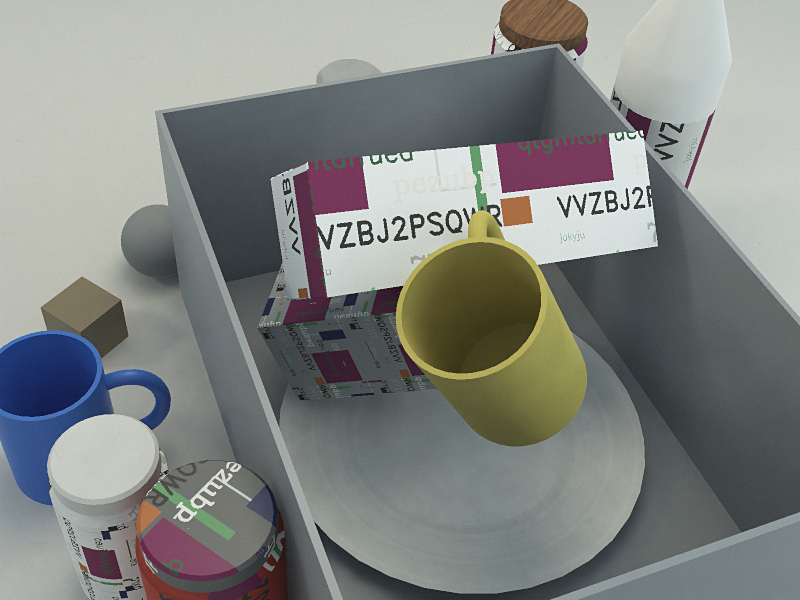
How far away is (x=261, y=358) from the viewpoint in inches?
28.69

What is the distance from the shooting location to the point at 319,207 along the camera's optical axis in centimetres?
53.3

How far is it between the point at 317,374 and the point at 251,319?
116 millimetres

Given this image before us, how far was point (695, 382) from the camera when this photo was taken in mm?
663

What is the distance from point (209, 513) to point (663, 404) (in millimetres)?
359

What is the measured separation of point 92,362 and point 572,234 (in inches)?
12.13

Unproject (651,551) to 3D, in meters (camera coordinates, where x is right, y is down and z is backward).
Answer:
(0.161, 0.161, -0.638)

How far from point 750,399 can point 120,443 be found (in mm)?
373

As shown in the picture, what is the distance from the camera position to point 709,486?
2.215ft

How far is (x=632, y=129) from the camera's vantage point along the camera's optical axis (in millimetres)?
670

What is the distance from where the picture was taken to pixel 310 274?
55.1 cm

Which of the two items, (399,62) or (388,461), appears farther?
(399,62)

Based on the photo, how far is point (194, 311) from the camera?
70.5 centimetres

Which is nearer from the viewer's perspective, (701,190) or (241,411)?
(241,411)

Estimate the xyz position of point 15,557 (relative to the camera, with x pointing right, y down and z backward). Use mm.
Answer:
(-236, 158, -611)

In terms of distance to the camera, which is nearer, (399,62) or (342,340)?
(342,340)

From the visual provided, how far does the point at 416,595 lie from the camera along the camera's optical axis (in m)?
0.607
